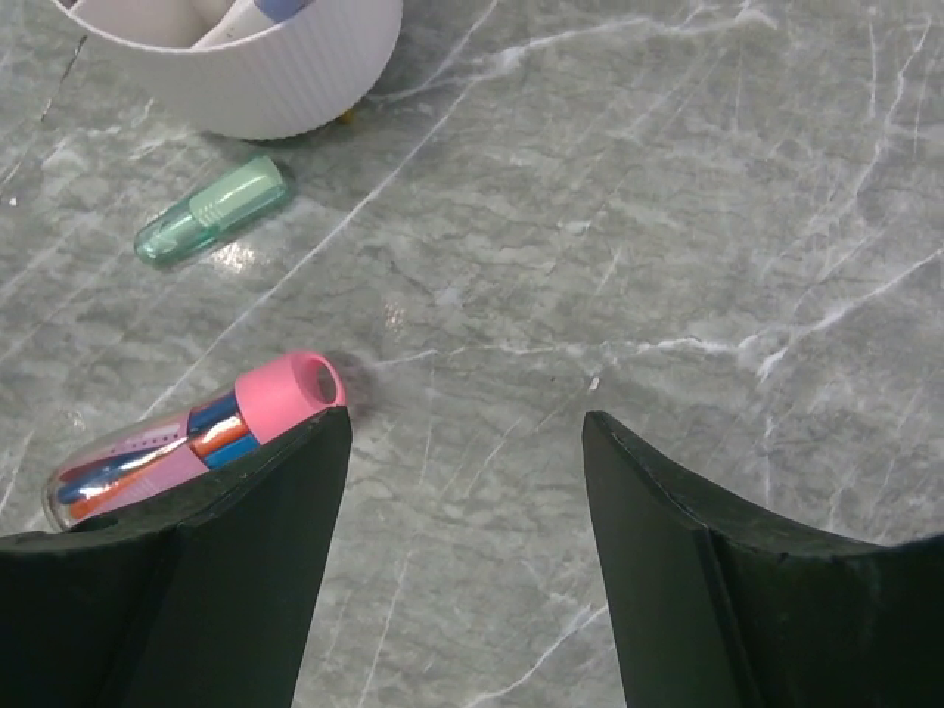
In this photo, of the white cup seen at (280,81) and the pale green highlighter seen at (254,191), the more distant one is the pale green highlighter.
The breadth of the pale green highlighter seen at (254,191) is about 3cm.
The physical length of the pale green highlighter seen at (254,191) comes to roughly 9cm.
